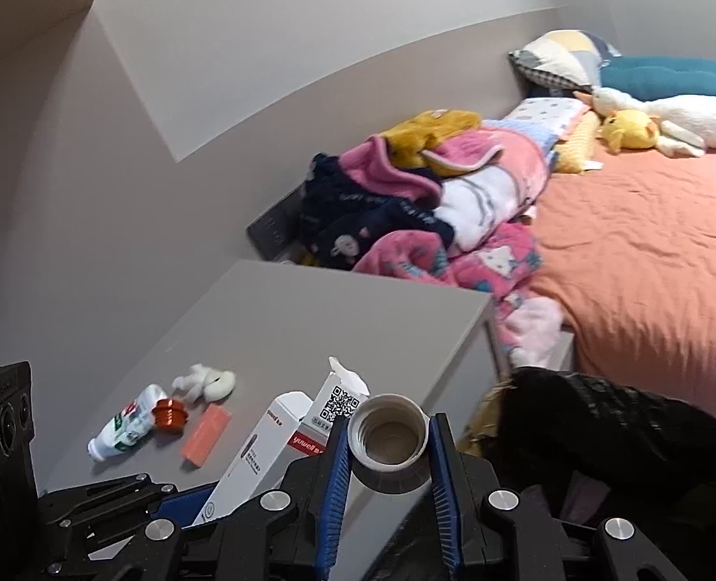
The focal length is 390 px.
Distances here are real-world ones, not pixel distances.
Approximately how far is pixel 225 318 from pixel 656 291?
763 millimetres

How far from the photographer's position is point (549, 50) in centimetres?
130.3

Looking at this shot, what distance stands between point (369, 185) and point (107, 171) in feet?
1.425

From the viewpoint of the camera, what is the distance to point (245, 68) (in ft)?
2.059

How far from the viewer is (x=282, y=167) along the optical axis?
2.404 feet

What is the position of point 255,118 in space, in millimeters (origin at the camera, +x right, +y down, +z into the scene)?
(-198, -330, 669)

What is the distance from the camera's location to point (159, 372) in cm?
51.8

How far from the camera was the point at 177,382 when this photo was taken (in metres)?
0.445

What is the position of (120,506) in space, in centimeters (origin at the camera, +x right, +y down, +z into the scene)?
(-12.2, 10.2, 14.3)

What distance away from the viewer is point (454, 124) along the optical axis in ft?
2.718

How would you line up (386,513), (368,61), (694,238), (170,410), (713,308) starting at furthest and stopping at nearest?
1. (368,61)
2. (694,238)
3. (713,308)
4. (170,410)
5. (386,513)

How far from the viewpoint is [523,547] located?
0.055 metres

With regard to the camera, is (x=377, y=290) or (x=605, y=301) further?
(x=605, y=301)

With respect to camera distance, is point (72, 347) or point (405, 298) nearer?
point (405, 298)

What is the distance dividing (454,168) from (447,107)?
483 millimetres

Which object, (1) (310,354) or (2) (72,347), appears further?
(2) (72,347)

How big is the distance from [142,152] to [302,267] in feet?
1.108

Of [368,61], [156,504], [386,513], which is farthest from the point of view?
[368,61]

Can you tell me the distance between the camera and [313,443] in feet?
0.488

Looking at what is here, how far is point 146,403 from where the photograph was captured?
39.8cm

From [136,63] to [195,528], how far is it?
68.8 cm

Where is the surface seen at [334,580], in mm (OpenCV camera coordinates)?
(-24, 228, 244)

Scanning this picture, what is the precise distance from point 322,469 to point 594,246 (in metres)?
0.836
